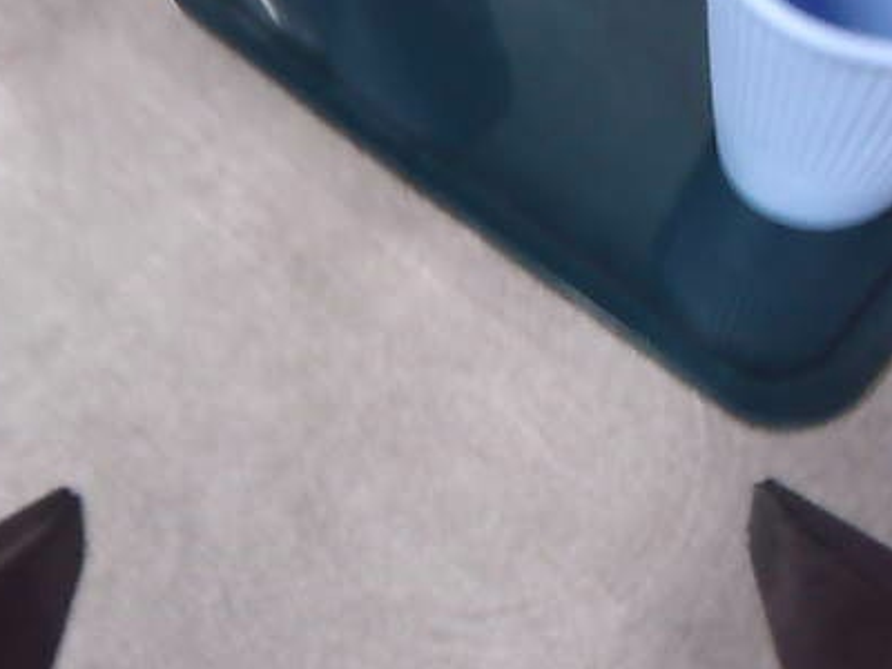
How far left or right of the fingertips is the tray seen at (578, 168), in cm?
right by 4.9 cm
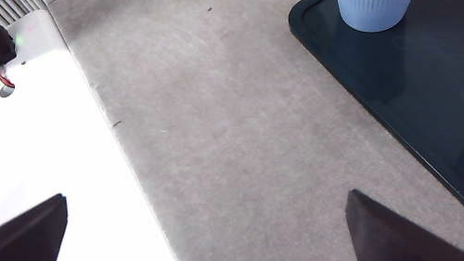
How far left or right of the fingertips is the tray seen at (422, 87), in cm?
right by 17.3 cm
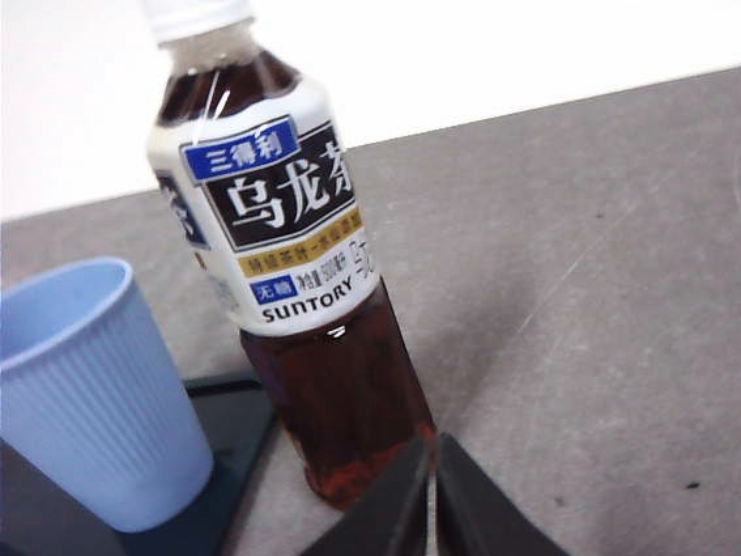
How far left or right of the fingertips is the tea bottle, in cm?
left by 4.6 cm
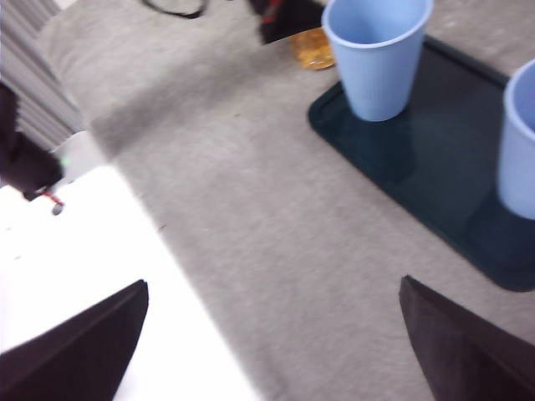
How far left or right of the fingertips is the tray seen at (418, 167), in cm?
right by 13.3 cm
